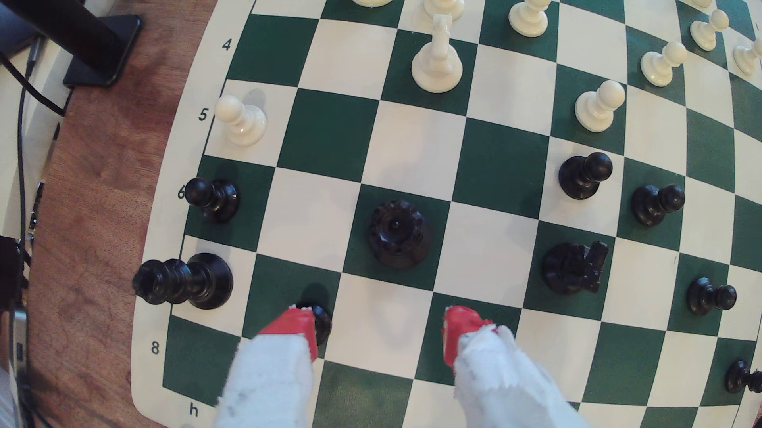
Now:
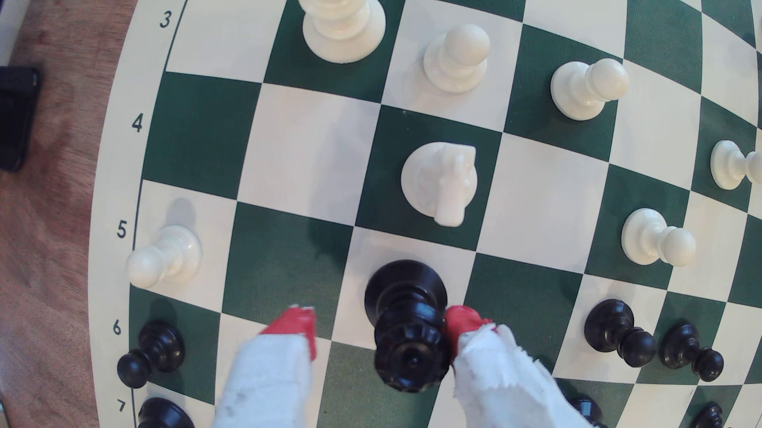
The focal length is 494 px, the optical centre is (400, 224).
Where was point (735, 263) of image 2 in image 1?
[680, 144]
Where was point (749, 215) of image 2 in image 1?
[685, 109]
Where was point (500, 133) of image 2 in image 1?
[474, 45]
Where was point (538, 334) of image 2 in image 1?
[517, 180]
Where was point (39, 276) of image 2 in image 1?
[113, 165]
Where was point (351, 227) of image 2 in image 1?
[376, 101]
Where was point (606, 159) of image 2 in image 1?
[551, 61]
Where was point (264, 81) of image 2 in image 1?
[320, 18]
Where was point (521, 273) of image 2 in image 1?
[498, 132]
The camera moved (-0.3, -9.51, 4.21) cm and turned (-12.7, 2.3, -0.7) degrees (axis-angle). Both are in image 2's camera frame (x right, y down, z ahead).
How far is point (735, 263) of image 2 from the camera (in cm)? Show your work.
Match in image 1: (680, 144)
Lens distortion: too large to triangulate
Estimated depth ≈ 14.6 cm
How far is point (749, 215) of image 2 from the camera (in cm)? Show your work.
Match in image 1: (685, 109)
Lens distortion: too large to triangulate
Estimated depth ≈ 14.4 cm
